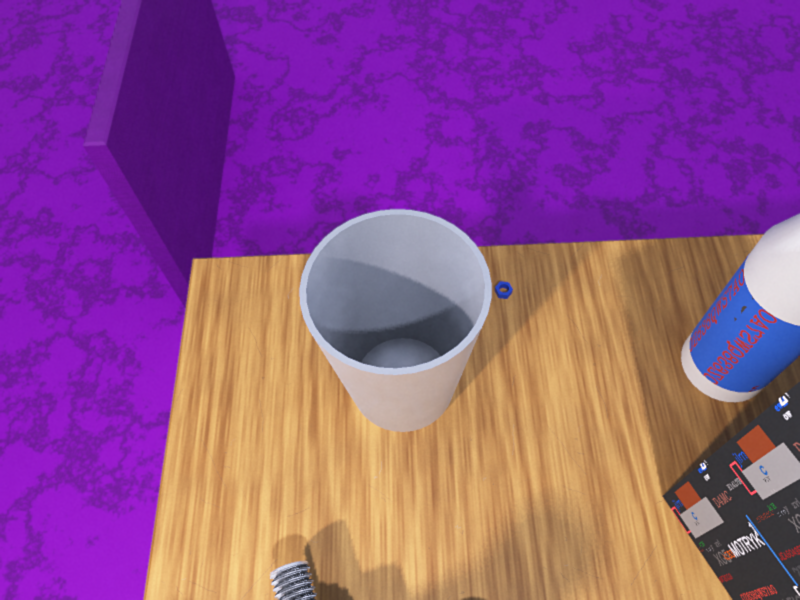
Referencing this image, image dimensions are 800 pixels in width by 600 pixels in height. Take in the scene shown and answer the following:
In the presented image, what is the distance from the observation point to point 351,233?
1.093ft

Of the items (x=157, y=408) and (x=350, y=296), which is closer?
(x=350, y=296)

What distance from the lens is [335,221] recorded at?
160.1cm

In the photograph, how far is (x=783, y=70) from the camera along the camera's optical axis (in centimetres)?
179.3

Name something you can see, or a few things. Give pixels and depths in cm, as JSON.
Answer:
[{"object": "cup", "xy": [397, 312], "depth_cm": 39.7}]

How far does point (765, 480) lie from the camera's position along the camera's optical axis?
0.275m

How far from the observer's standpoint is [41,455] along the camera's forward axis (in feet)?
4.407

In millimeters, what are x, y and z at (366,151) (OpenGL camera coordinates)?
(-83, 369, -1704)

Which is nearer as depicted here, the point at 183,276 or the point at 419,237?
the point at 419,237

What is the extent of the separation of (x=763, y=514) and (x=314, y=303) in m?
0.215

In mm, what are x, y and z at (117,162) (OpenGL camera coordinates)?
(-441, 214, -1069)

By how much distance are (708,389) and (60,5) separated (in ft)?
7.280

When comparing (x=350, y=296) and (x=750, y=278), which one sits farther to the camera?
(x=350, y=296)

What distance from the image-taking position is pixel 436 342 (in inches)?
15.99

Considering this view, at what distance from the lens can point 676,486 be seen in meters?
0.349

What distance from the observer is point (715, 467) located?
30.6 cm

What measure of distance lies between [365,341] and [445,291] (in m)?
0.067

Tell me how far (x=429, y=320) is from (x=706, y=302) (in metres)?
0.178
